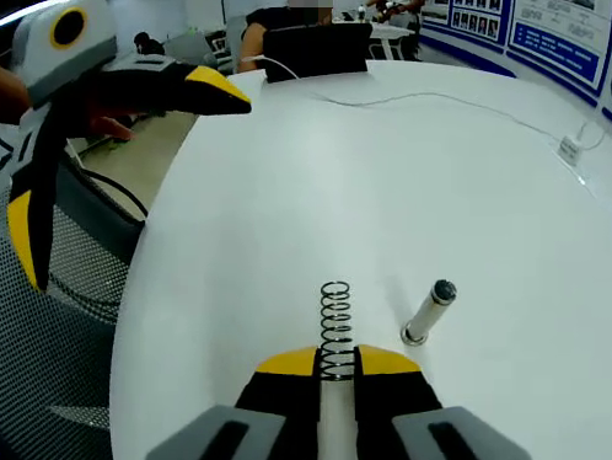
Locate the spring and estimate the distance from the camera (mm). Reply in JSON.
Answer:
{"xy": [334, 327], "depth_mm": 148}

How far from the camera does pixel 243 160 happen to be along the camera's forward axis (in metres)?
0.280

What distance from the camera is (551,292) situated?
13.1cm

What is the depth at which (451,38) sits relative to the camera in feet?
7.642

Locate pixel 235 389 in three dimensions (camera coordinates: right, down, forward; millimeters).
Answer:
(-45, 93, 128)

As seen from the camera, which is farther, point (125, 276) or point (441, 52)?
point (441, 52)

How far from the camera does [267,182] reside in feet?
0.813

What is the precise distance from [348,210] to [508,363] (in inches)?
6.70

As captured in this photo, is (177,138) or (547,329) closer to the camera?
(547,329)

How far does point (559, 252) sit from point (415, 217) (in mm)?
152

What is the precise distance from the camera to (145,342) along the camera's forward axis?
150mm

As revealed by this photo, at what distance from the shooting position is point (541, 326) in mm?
117

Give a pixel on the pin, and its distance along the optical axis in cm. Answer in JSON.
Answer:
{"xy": [430, 311], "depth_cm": 10.2}

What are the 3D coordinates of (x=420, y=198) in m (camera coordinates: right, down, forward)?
(0.102, -0.028, 0.213)

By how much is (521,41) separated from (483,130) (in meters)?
2.552

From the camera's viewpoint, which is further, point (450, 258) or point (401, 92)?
point (401, 92)

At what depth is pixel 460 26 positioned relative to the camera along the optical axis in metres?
2.045

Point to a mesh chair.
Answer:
[30,338]

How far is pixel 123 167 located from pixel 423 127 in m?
2.701

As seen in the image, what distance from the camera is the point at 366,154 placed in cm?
26.4
